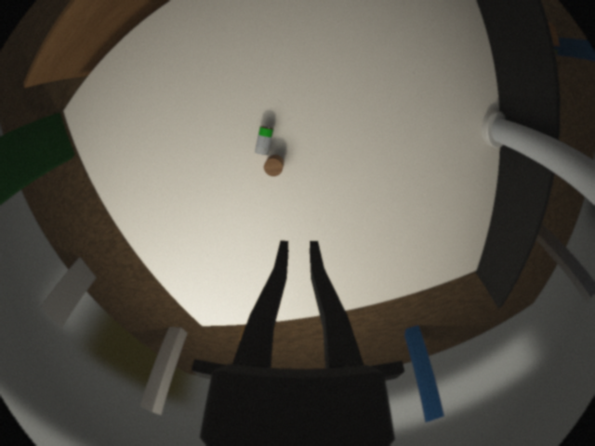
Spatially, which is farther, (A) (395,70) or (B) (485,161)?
(B) (485,161)

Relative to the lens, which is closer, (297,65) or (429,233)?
(297,65)

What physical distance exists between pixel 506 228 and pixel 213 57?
0.789 m

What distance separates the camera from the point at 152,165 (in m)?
0.402

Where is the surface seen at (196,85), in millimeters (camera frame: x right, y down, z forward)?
(-191, -260, 315)

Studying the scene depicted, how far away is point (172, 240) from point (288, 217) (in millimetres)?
334

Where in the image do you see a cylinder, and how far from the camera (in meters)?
(273, 165), 0.376 meters

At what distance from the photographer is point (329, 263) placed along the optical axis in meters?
0.540

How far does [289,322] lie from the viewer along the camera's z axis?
7.295ft

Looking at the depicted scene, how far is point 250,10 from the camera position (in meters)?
0.237

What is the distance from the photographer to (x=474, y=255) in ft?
1.714

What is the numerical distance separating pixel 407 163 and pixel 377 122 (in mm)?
110

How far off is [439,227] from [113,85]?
34.47 inches

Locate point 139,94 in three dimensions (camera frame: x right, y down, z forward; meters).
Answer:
(-0.337, -0.276, 0.310)

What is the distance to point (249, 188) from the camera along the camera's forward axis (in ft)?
1.418

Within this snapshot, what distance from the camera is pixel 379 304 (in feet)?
6.612

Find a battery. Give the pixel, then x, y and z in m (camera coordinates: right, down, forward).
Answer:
(264, 140), at (-0.058, -0.145, 0.354)

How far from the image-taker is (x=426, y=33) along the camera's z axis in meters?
0.236

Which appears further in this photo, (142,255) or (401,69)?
(142,255)
